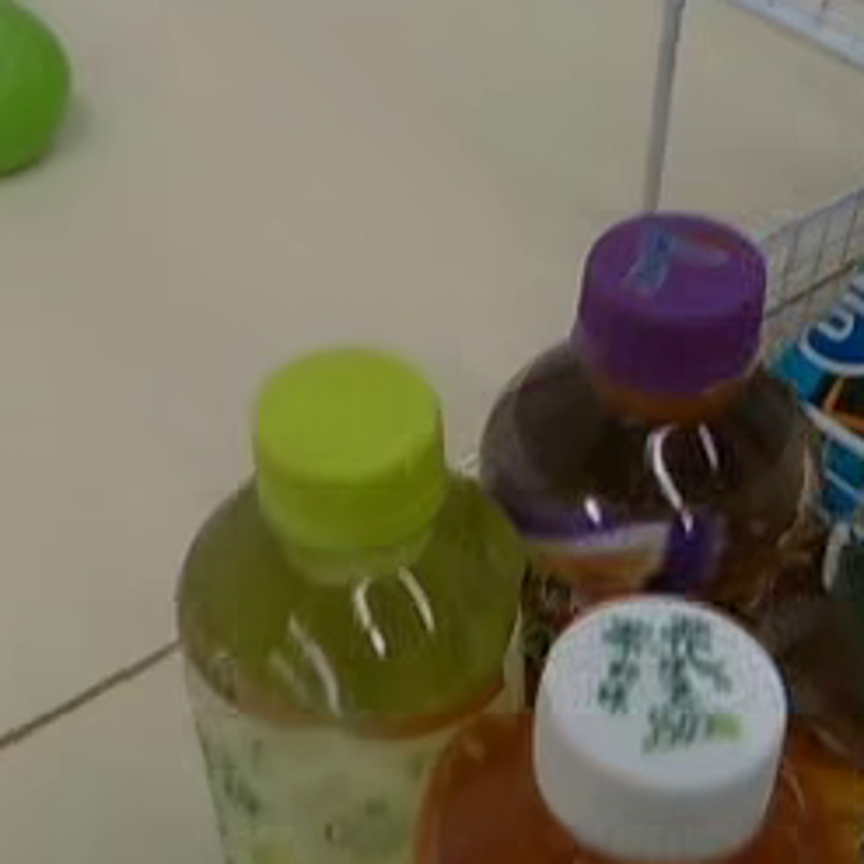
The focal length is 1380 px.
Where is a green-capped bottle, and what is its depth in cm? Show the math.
Position in the image: (351, 582)
Endpoints: (179, 624), (482, 710)
Size in the image = √((482 - 179)² + (710 - 624)²) = 315 px
True size ≈ 5.2 cm
Depth = focal length × true size / size in the image = 1380 × 5.2 / 315 = 22.8 cm
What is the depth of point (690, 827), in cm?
16.0
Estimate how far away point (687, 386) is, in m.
0.218
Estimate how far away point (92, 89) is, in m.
0.589
